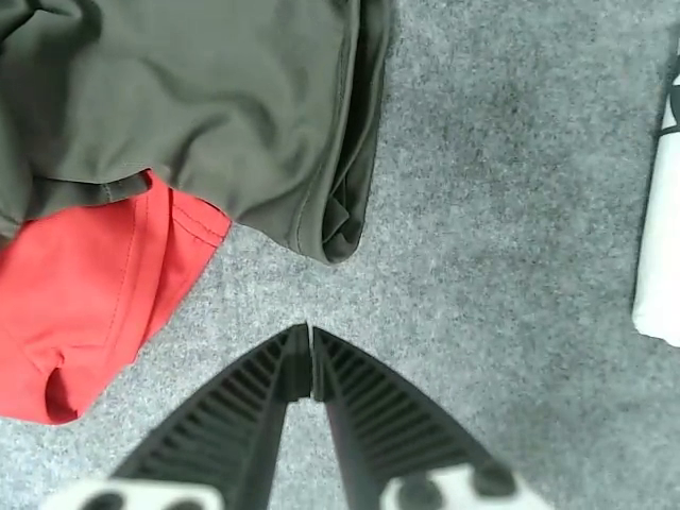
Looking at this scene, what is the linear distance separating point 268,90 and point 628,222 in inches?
7.45

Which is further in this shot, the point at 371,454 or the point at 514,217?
the point at 514,217

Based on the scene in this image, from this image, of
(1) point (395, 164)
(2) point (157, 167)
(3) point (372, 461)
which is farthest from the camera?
(1) point (395, 164)

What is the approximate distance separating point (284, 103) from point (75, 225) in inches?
4.30

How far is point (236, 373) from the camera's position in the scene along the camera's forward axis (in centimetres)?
10.7

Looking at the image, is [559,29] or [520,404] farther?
[520,404]

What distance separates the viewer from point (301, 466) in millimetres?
264

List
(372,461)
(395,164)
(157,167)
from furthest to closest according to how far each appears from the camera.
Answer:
1. (395,164)
2. (157,167)
3. (372,461)

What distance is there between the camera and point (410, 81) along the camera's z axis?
235 millimetres

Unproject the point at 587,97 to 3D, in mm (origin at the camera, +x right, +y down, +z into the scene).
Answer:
(120, -77, 233)

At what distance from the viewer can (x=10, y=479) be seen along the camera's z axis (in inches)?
10.69

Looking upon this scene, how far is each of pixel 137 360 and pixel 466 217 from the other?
190 mm

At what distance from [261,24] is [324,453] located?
21.9 centimetres

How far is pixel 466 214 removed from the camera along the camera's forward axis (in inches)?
9.57

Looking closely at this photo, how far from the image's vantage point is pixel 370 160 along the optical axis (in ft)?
0.77

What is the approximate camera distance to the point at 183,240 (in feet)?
0.79

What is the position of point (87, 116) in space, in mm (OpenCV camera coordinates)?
(-112, -62, 214)

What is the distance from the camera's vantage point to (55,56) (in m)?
0.21

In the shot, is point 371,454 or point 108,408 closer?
point 371,454

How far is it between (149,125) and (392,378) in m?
0.17

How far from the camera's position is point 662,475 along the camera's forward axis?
0.26 metres

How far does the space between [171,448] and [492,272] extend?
0.20 m

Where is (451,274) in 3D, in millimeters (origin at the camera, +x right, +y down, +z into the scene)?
(58, 10, 248)
